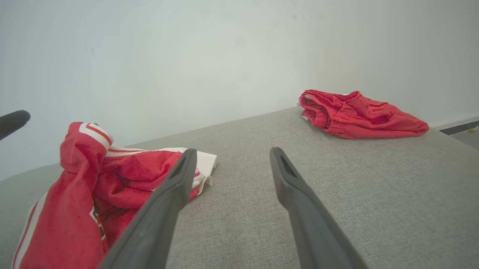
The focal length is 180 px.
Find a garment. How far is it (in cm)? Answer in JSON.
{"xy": [353, 117], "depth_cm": 27.8}
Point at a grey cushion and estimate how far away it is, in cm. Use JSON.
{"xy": [394, 186], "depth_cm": 20.7}
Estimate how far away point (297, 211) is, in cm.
7.2
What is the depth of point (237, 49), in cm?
53.9
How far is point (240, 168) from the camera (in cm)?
27.8
